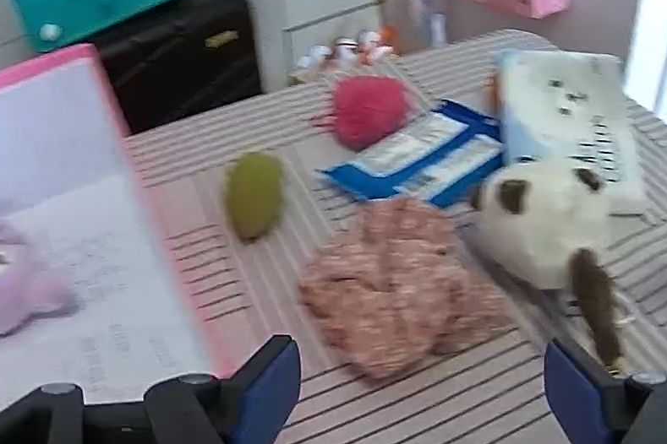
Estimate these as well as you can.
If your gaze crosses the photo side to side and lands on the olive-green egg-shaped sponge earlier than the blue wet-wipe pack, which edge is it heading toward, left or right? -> right
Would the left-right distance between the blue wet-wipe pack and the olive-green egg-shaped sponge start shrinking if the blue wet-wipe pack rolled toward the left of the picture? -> yes
